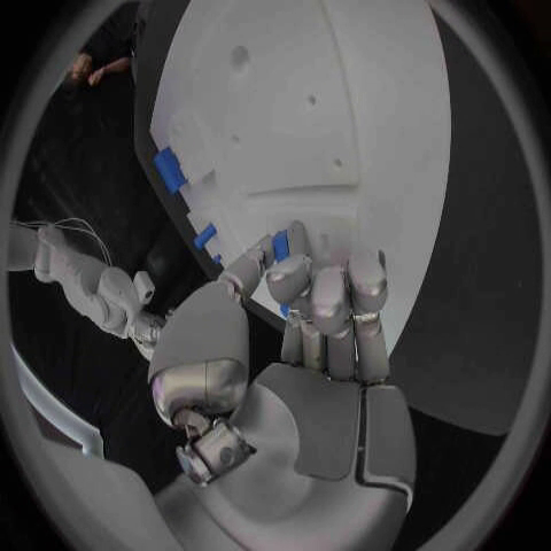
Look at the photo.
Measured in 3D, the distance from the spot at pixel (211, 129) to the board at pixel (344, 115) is 128 millimeters.
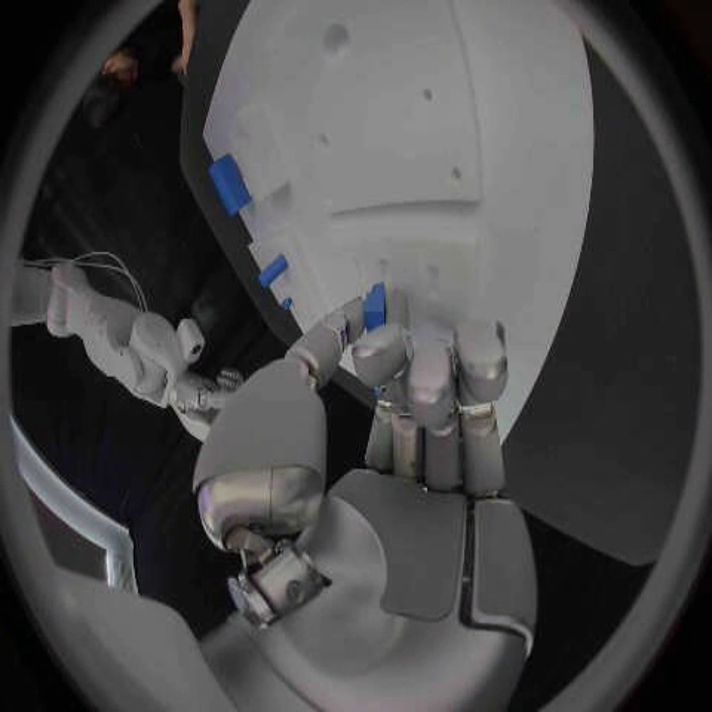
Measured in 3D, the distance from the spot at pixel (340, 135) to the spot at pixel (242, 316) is 1305 millimeters.
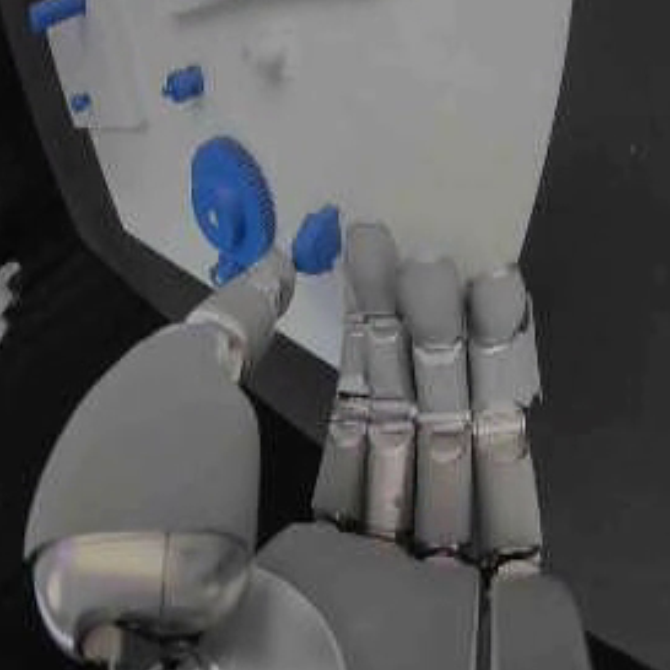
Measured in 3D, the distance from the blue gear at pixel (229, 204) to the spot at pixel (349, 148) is 67 millimeters.
